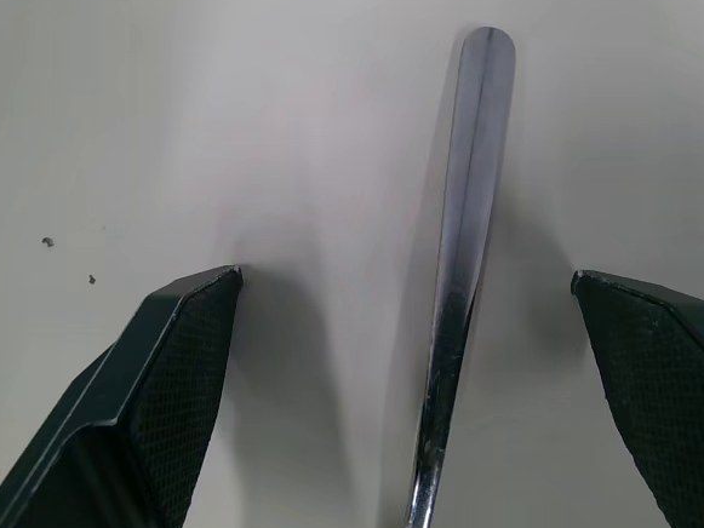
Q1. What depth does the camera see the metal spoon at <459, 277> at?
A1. Around 9.6 cm.

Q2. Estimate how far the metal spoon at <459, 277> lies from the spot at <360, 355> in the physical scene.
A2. Around 2.5 cm.

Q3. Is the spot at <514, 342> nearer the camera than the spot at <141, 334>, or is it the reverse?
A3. The spot at <141, 334>.

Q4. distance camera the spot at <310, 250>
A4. Around 10.1 cm.

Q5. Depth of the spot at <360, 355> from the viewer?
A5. Around 9.8 cm.

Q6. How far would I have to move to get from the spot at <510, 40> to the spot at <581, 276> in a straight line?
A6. Around 5.1 cm.

